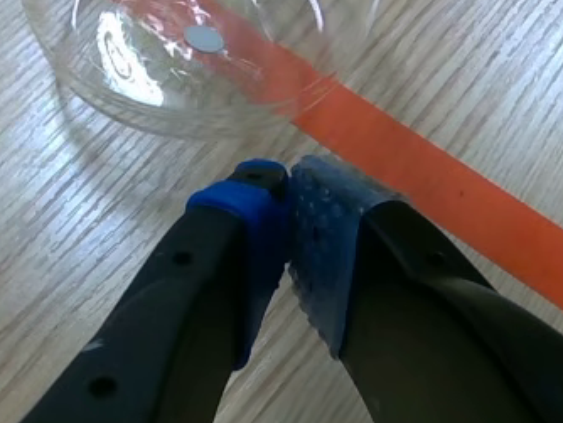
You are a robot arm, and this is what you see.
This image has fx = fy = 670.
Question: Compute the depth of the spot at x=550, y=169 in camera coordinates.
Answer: 187 millimetres.

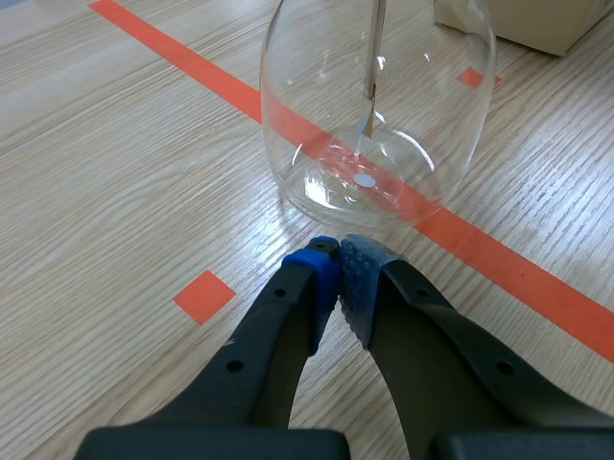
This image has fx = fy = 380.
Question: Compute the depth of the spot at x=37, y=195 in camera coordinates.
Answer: 207 millimetres.

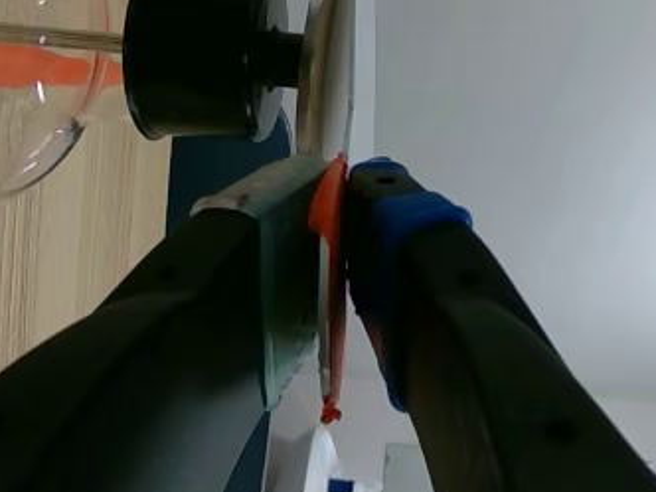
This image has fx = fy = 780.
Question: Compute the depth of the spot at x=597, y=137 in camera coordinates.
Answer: 1426 millimetres.

